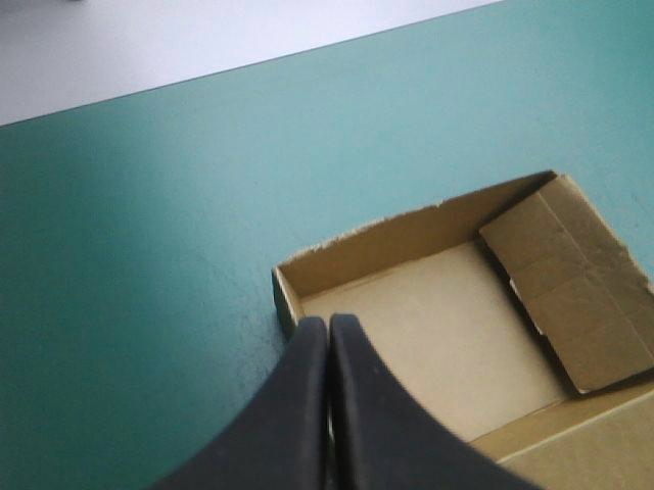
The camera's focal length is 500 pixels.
1. Where along the depth axis is the counter at pixel [93, 307], counting from the camera?
475 millimetres
2. is the spot at pixel [649, 208] closer than 1000 millimetres to the camera
Yes
3. Between the counter at pixel [93, 307] and the spot at pixel [42, 396], how far is it?
83 millimetres
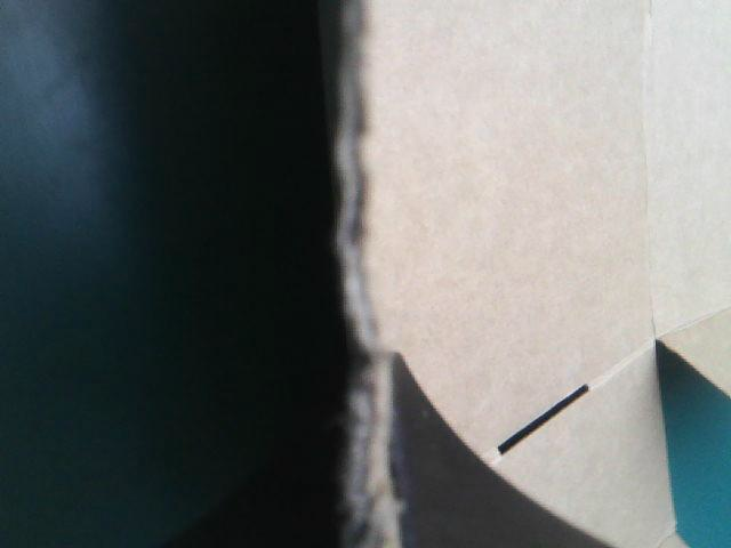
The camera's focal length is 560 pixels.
4. Where along the depth axis is the spot at pixel [438, 460], counting from the camera?
76 millimetres
5. is the spot at pixel [244, 504] closer than 100 millimetres to the camera
Yes
6. Between the spot at pixel [244, 504] and the spot at pixel [411, 426], how far is it?
29 millimetres
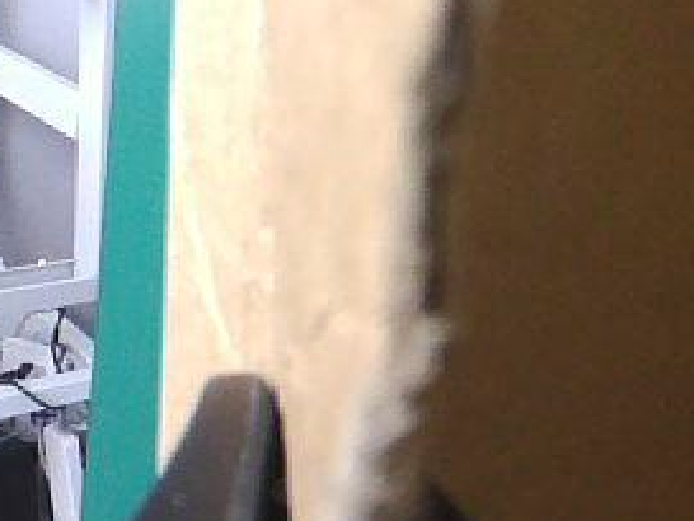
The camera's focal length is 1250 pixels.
7. Where along the depth axis is the spot at pixel [133, 31], counting from the camera?
513 millimetres
8. is the spot at pixel [138, 57] closer than 1200 millimetres to the camera
Yes
9. Between the spot at pixel [138, 57] and the spot at pixel [230, 412], how far is it?
424 millimetres
